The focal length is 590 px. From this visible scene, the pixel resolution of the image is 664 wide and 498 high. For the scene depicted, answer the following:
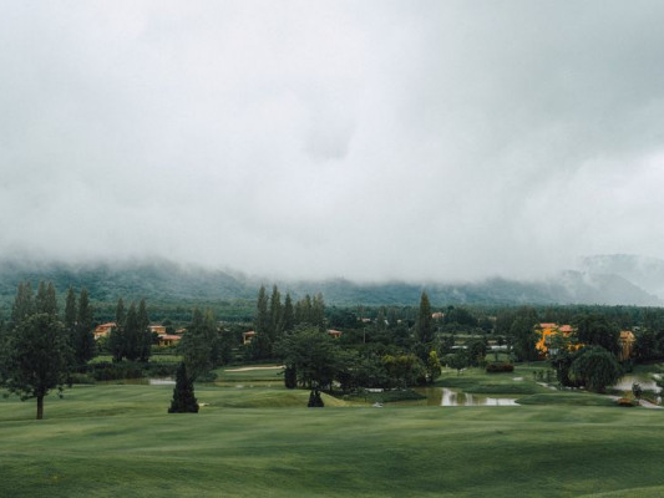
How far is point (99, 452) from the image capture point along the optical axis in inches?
1097

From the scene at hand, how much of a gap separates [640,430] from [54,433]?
116ft

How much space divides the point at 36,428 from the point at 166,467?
68.8ft

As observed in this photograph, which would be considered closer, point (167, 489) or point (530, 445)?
point (167, 489)

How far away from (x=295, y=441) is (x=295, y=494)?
36.0ft

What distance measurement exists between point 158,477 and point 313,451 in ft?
31.2

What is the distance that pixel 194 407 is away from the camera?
5029cm

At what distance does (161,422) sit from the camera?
40322mm

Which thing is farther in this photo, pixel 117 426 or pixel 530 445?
pixel 117 426

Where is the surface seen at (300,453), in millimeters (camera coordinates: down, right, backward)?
(10044, -1521, -28695)

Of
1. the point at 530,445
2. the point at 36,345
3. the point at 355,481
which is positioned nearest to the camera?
the point at 355,481

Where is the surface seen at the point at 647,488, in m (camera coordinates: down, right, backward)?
(8.70, 11.44, -21.07)

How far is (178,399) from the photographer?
49904 millimetres

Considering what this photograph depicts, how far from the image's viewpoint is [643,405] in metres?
73.3

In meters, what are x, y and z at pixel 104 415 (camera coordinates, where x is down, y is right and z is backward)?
(15.71, -21.51, -55.55)

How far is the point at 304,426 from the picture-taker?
39059 millimetres

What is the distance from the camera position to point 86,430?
37502mm

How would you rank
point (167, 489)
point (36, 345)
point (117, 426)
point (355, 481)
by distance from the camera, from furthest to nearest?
point (36, 345)
point (117, 426)
point (355, 481)
point (167, 489)

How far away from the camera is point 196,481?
21.9m

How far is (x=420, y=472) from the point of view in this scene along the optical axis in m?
26.5

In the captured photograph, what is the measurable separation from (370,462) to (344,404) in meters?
51.9

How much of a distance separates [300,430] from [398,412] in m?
13.2

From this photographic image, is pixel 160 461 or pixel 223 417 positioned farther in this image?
pixel 223 417
